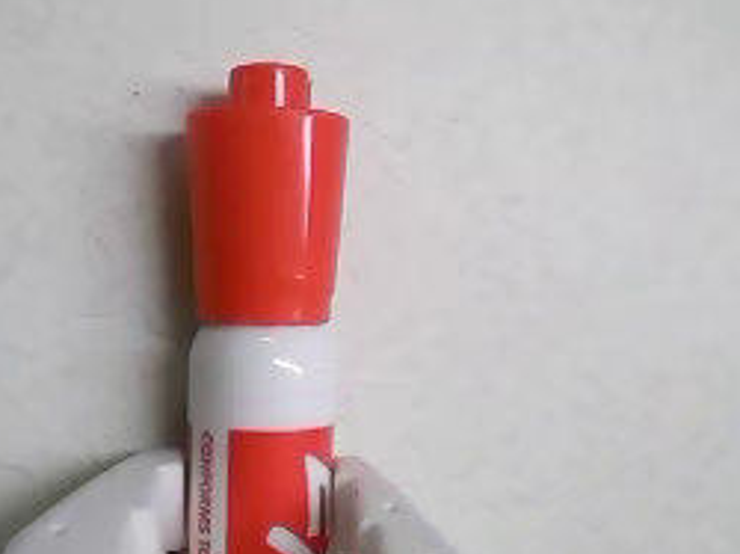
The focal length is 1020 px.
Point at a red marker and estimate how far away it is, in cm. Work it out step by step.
Location: (270, 197)
Edges: (191, 516), (327, 518)
Size in pixels = √((327 − 191)² + (518 − 516)²) = 136 px
Physical size ≈ 1.7 cm
Depth = focal length × physical size / size in pixels = 1020 × 1.7 / 136 = 12.8 cm
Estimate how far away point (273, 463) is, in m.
0.129
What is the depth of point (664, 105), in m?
0.139
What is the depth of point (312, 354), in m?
0.129
